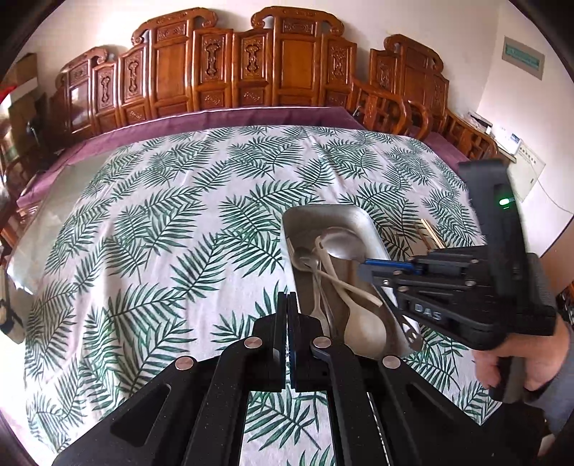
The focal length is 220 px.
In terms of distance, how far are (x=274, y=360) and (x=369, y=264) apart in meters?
0.15

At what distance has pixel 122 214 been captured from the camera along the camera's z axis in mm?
328

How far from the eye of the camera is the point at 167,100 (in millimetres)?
913

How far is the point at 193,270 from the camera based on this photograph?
0.27 metres

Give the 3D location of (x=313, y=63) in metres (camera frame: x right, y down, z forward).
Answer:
(0.150, -1.008, 0.918)

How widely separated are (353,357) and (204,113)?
3.957 feet

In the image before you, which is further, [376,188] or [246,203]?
[376,188]

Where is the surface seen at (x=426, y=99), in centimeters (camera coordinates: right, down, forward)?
(97.7, -101.5, 106.7)

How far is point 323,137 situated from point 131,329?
2.005ft

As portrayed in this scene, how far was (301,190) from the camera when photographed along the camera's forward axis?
1.288ft

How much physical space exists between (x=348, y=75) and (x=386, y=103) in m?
0.43

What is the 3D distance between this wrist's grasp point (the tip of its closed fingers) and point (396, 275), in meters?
0.10

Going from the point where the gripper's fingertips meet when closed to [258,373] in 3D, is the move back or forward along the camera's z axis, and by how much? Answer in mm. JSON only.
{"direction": "back", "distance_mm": 61}

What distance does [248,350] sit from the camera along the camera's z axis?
7.5 centimetres

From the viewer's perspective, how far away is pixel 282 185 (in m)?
0.40

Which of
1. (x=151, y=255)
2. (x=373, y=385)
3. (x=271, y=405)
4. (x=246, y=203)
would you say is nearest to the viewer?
(x=373, y=385)

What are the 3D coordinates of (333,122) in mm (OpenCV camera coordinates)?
(227, -587, 933)

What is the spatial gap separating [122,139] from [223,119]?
54.4 cm

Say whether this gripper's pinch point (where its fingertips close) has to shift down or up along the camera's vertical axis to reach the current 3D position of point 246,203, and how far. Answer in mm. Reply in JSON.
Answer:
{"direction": "up", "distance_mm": 103}

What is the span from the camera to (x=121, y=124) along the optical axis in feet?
2.98

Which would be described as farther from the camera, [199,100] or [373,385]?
[199,100]

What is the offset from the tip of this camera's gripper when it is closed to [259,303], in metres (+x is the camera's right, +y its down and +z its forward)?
(-0.032, 0.036, 0.124)

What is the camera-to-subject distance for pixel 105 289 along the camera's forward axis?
0.767 ft

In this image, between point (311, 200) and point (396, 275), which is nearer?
point (396, 275)

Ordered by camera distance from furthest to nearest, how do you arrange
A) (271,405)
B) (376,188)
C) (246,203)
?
(376,188) > (246,203) > (271,405)

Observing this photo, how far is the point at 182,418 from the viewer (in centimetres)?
4.4

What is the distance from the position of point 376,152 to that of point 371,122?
20.73 inches
